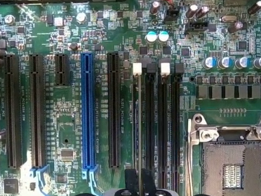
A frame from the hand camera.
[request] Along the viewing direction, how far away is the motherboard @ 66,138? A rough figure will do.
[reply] 19 cm
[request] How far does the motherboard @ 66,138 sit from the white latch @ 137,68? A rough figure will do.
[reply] 8 cm
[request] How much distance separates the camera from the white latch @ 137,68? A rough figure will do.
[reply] 17 cm
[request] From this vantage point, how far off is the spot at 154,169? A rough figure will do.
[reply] 19 cm
